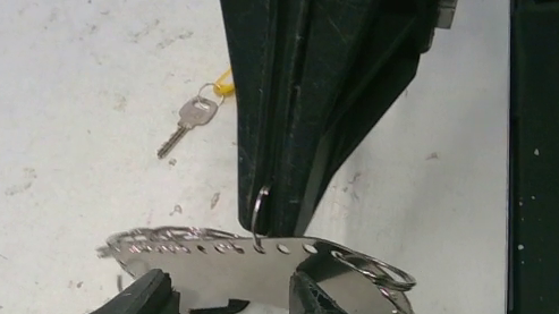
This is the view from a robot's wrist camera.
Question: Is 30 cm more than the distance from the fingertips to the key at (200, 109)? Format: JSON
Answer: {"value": true}

